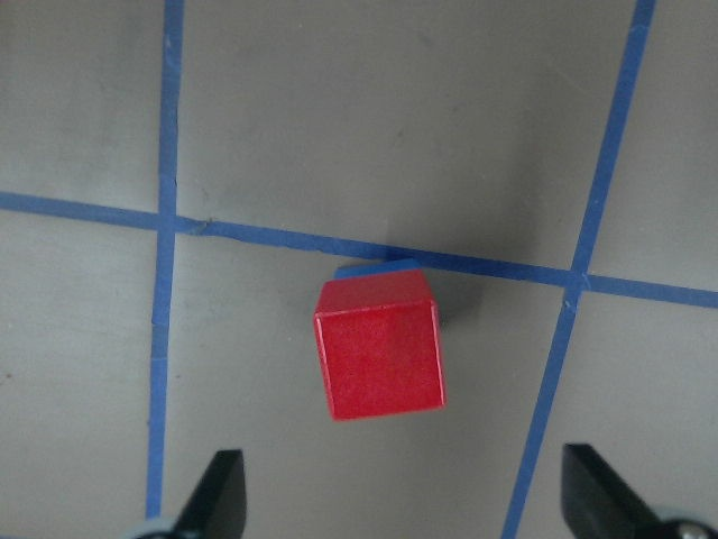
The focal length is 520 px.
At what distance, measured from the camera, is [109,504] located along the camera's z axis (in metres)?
0.344

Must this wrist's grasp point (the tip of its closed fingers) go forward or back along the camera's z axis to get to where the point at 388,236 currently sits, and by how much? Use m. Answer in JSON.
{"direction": "forward", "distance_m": 0.135}

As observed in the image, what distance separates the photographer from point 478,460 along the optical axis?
333 mm

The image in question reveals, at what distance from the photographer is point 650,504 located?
0.341m

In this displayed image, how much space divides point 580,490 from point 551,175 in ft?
0.632

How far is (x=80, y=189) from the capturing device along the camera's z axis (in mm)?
289

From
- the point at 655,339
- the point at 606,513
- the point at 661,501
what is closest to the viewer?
the point at 606,513

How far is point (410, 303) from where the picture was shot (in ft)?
0.672

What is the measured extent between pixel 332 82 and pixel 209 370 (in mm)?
182

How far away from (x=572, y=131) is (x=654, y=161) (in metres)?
0.049

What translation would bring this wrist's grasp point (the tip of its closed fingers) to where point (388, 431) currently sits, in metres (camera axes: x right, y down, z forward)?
(0.005, 0.044, 0.168)

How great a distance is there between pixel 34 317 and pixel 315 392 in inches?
6.83

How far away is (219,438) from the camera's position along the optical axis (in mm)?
330

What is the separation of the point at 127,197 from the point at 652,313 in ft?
1.013

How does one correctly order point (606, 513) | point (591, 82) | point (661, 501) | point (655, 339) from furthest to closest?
point (661, 501), point (655, 339), point (591, 82), point (606, 513)

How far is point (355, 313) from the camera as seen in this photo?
0.676 feet

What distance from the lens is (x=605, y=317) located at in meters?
0.307

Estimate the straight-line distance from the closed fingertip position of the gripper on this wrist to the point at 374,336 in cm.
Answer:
5.7

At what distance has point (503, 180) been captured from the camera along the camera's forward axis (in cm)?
28.6

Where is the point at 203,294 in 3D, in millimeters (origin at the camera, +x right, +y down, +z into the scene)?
(-92, 15, 305)

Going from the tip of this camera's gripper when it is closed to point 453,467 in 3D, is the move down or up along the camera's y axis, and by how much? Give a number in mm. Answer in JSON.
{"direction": "down", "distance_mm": 69}

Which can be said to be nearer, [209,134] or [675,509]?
[209,134]

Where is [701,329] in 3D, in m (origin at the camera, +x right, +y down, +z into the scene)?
(0.202, 0.036, 0.308)

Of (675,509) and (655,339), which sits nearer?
(655,339)

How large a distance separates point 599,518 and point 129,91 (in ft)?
0.920

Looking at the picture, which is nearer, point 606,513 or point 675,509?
point 606,513

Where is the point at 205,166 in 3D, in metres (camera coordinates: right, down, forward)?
(-0.085, -0.056, 0.286)
